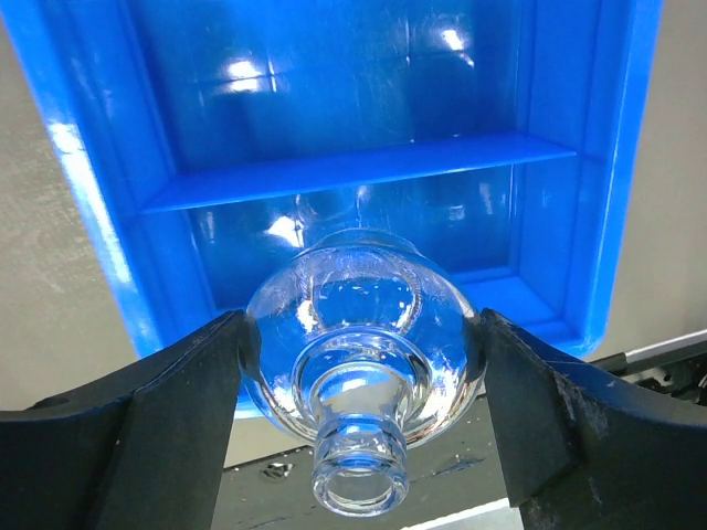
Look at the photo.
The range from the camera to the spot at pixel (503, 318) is 13 centimetres.
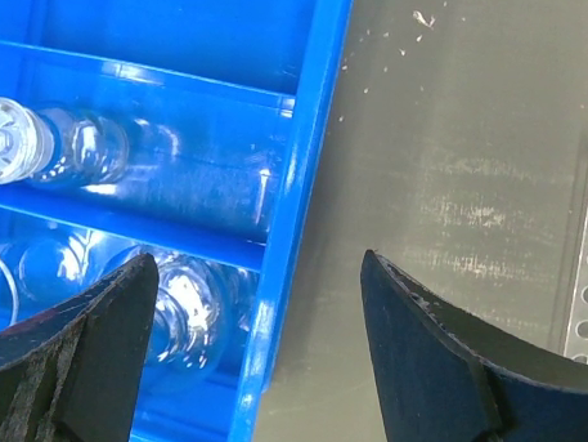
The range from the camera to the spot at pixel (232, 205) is 30 centimetres.
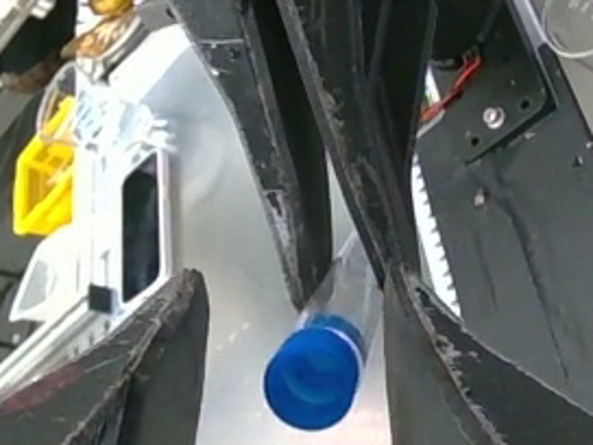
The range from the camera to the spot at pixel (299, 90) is 16 centimetres.
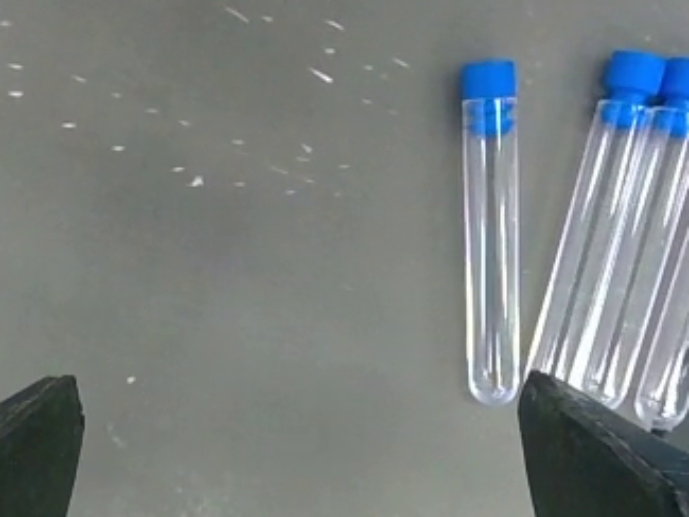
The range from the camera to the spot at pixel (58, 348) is 21 centimetres.
